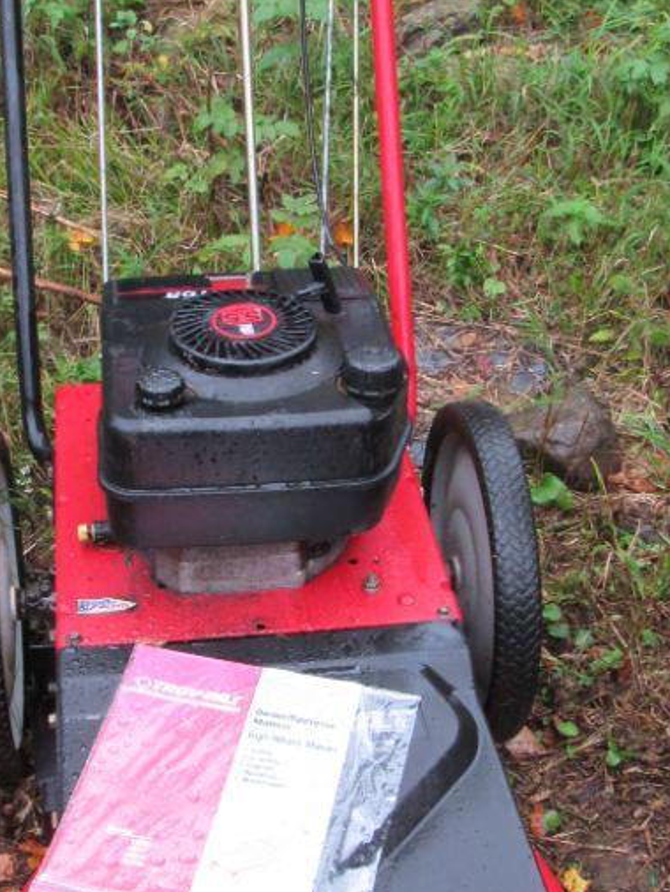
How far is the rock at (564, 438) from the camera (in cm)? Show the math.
Endpoints: (549, 394), (589, 489)
Actual span ≈ 20.7 cm
Span in pixels = √((589 - 549)² + (489 - 394)²) = 103 px
Focal length ≈ 1370 px
Distance from the camera = focal length · actual span / span in pixels = 1370 · 20.7 / 103 = 275.3 cm
